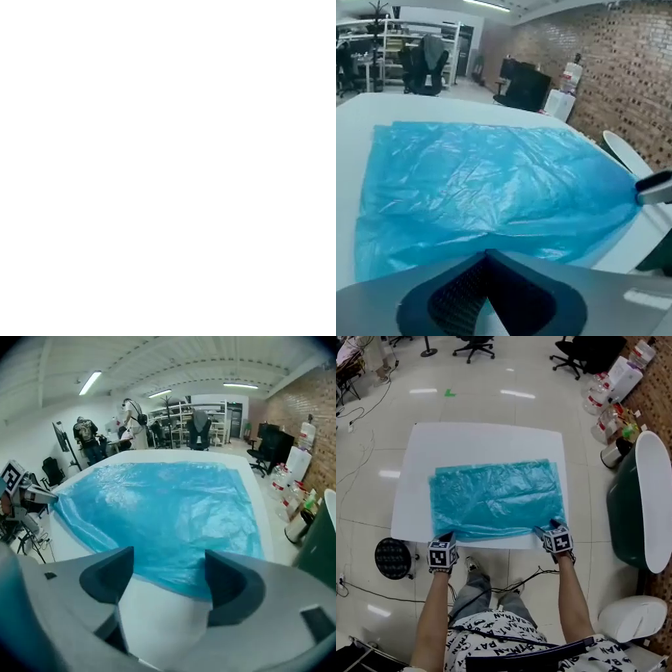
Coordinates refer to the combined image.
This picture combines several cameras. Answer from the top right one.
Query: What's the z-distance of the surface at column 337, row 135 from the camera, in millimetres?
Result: 175
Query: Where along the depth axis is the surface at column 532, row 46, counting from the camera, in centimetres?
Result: 311.5
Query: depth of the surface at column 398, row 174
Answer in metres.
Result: 0.159
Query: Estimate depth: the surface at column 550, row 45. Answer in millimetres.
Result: 2586
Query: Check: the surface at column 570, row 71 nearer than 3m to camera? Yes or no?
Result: yes
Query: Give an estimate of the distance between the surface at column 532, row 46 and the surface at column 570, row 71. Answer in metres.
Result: 1.906
